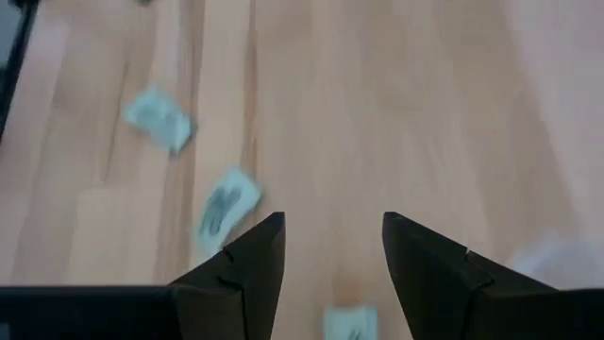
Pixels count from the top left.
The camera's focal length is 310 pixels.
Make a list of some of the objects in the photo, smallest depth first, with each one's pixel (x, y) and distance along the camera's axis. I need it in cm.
light blue paper piece: [236, 195], 20.4 cm
light blue paper piece: [154, 111], 23.6 cm

